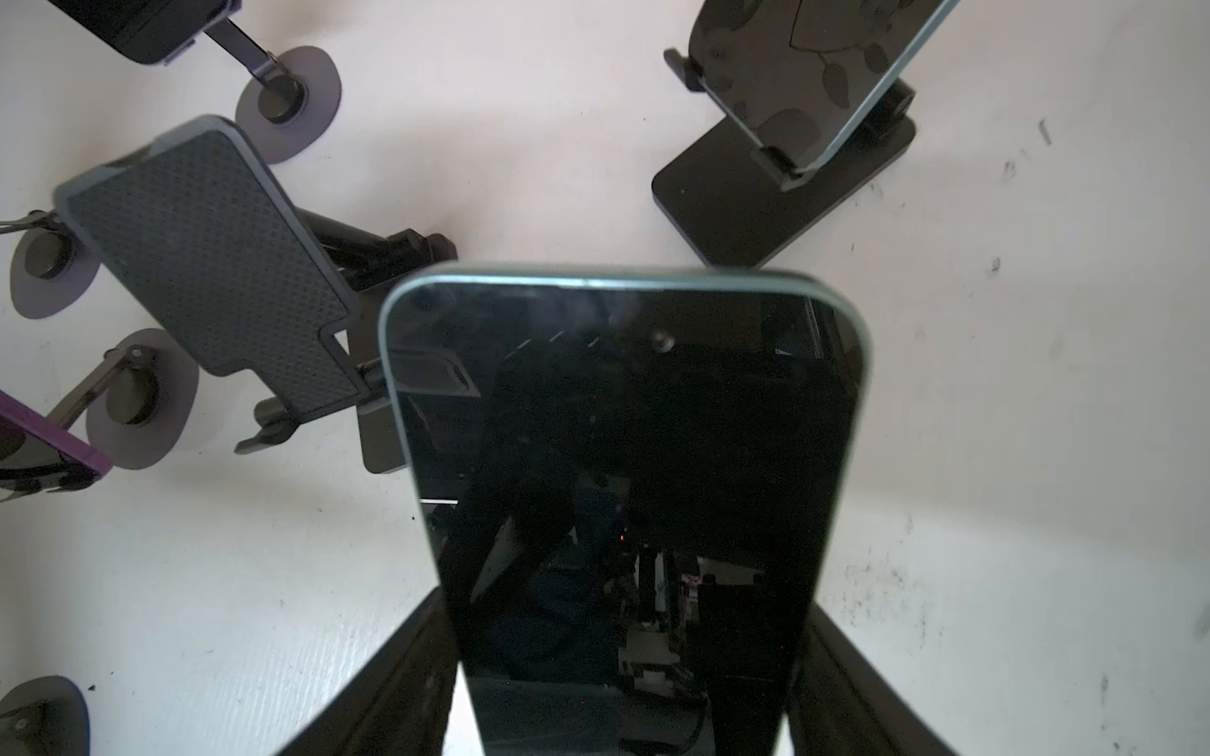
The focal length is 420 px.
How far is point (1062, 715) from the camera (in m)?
0.159
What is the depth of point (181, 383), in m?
0.268
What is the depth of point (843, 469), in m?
0.064
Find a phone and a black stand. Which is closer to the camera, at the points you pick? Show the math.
Phone: at (624, 418), depth ~ 6.5 cm
Black stand: at (287, 106), depth ~ 28.5 cm
Depths: 6.5 < 28.5
Closer: phone
